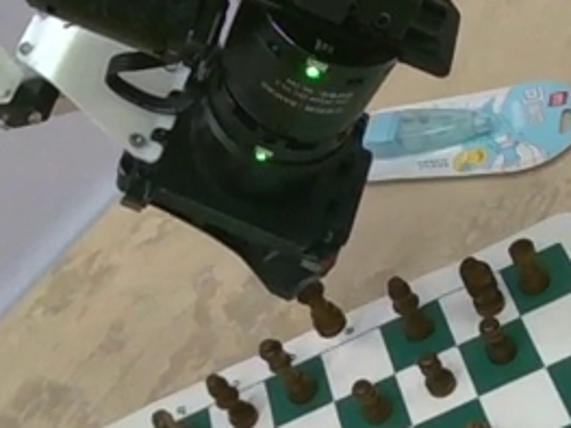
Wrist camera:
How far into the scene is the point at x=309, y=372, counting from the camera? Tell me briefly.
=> The camera is 52.8cm from the point at x=309, y=372.
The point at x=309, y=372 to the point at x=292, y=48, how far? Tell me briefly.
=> About 26.4cm apart.
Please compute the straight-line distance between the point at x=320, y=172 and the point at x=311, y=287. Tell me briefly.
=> Close to 11.6cm.
